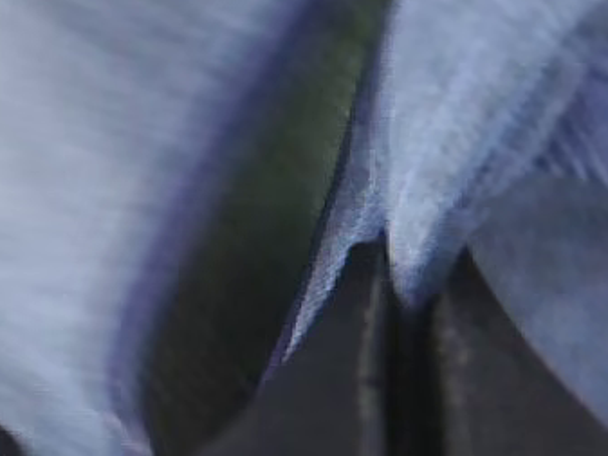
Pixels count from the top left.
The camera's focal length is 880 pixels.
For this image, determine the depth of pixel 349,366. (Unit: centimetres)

8.8 centimetres.

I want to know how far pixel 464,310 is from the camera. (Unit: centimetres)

9.7 centimetres.

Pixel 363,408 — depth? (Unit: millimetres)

81 millimetres.

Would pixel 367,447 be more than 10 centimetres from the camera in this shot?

No.

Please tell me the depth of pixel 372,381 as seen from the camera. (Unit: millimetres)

86 millimetres.

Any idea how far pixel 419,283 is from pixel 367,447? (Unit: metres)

0.031 metres.

